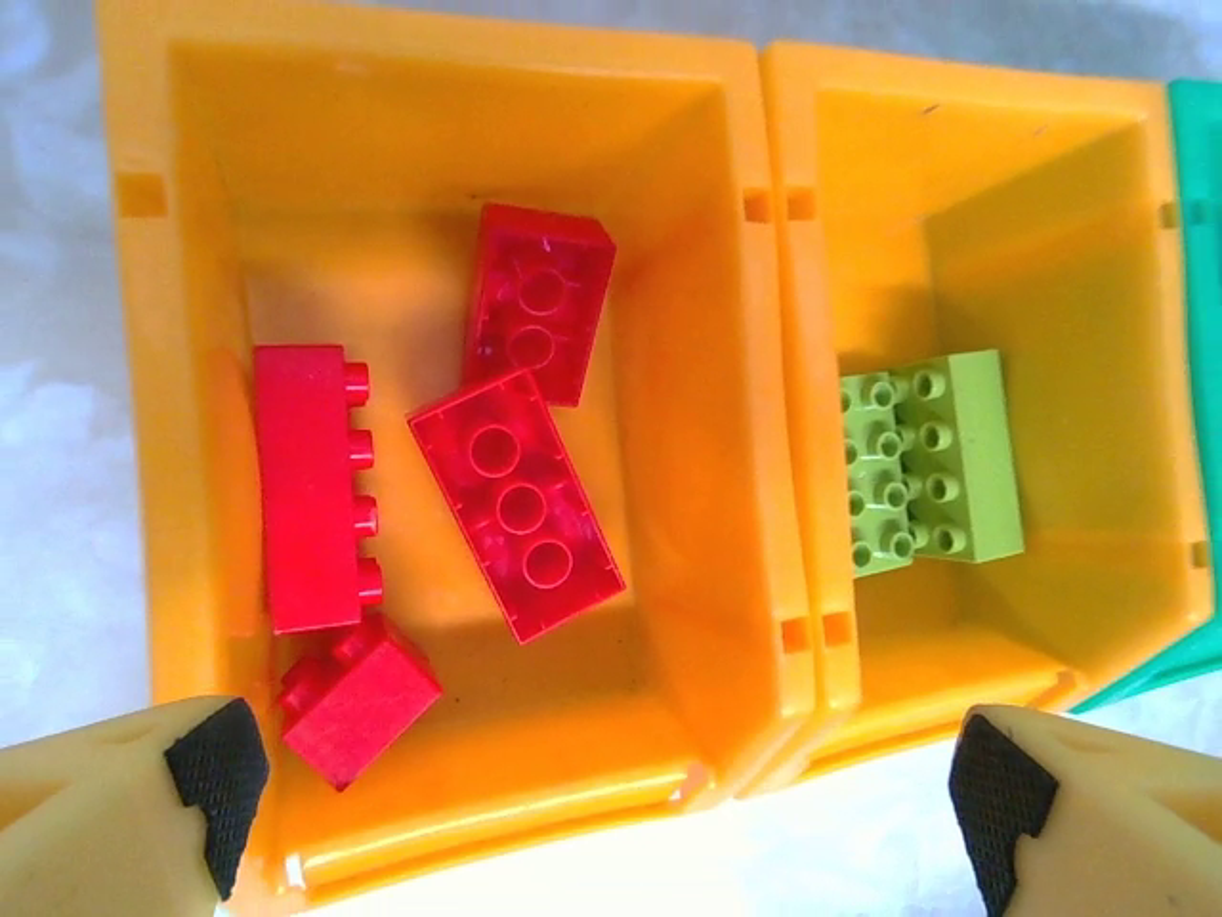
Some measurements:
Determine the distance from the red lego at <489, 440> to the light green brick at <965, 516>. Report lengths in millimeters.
Around 145mm
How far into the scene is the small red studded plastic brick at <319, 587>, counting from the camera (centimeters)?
Around 16.7cm
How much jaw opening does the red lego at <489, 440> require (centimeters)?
Around 3.1cm
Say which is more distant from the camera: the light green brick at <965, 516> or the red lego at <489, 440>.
The light green brick
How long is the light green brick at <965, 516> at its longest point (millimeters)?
Around 61mm
